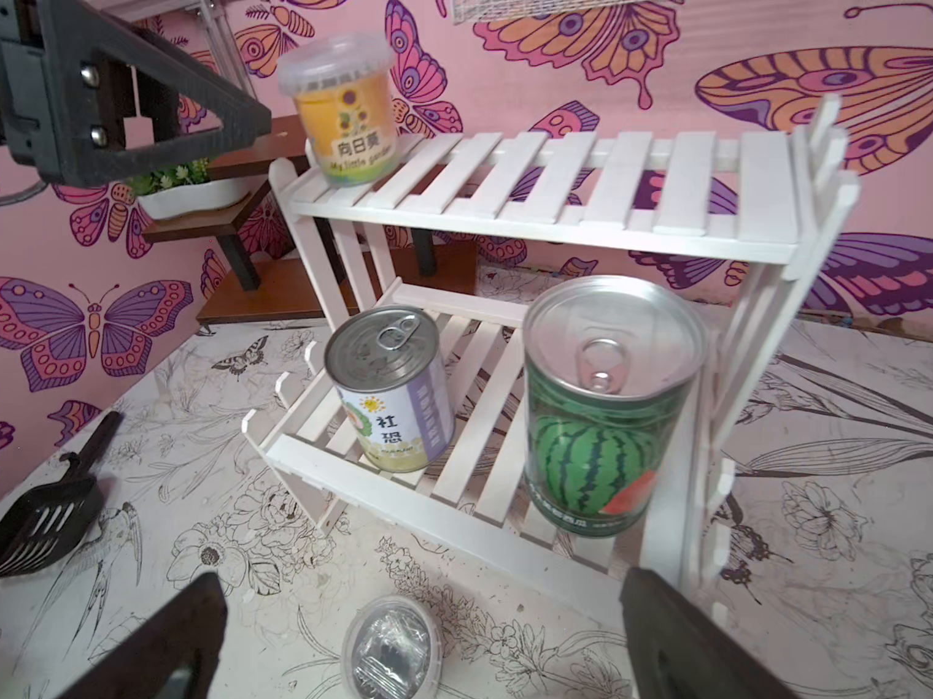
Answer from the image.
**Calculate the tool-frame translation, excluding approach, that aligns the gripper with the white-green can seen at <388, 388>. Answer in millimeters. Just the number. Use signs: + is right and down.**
(-23, 31)

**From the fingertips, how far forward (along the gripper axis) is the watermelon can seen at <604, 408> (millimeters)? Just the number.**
79

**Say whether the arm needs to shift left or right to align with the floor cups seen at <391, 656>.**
left

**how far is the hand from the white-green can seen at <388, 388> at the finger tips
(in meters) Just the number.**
0.148

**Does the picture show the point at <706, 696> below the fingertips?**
yes

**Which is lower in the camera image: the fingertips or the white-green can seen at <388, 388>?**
the fingertips

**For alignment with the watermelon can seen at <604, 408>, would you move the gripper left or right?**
right

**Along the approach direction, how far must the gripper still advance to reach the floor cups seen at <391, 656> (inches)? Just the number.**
4.2

